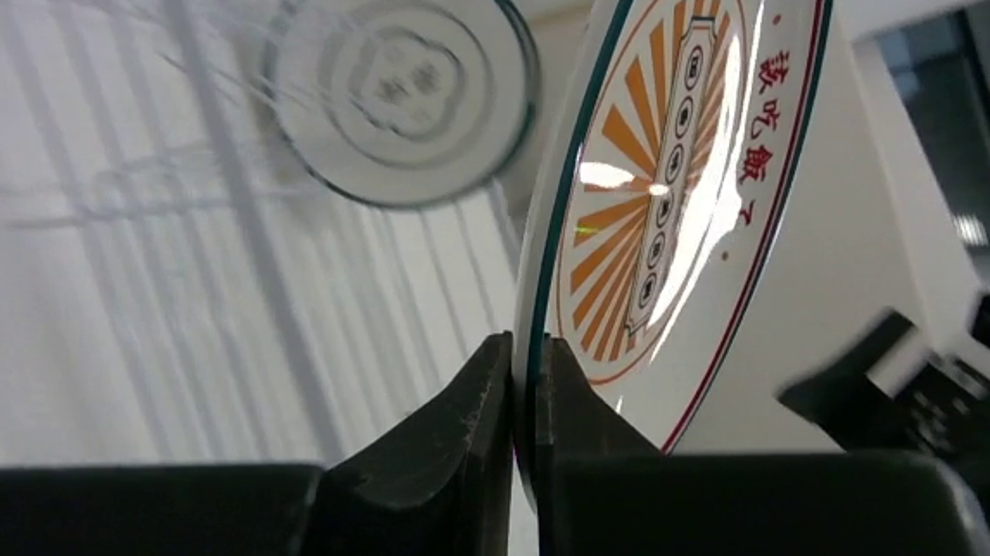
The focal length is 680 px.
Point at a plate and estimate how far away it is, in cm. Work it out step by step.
Position in the image: (401, 73)
Opposite edges: (274, 114), (532, 40)
Size in pixels = √((532 − 274)² + (114 − 40)²) = 268 px
Physical size ≈ 19.0 cm
Distance = focal length × physical size ÷ size in pixels = 680 × 19.0 ÷ 268 = 48.2 cm
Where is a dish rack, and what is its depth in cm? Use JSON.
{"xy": [201, 306], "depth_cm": 36.6}
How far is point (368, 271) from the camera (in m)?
0.555
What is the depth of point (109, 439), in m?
0.293
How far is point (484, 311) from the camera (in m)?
0.787
